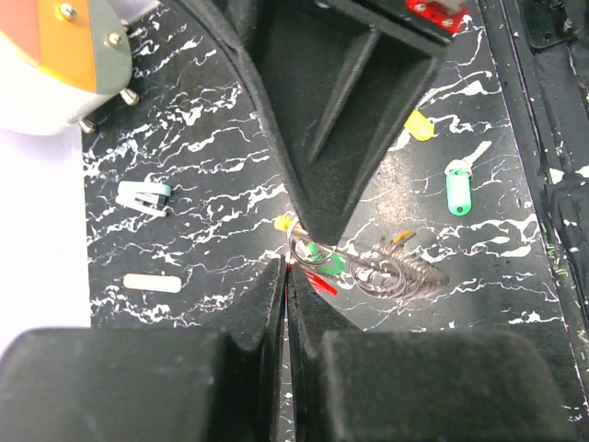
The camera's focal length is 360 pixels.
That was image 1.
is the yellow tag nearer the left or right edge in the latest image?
right
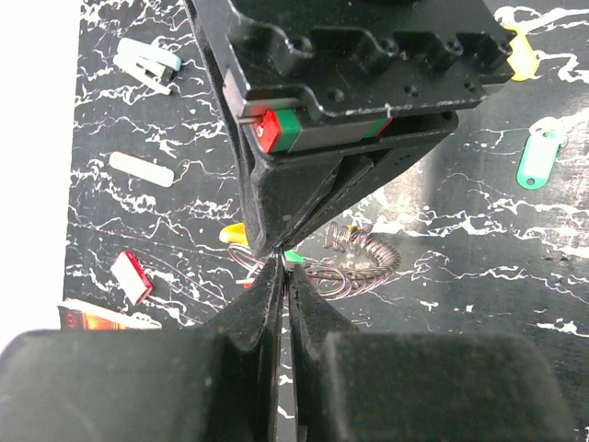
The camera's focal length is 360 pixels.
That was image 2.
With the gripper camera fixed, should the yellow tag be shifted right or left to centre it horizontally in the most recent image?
left
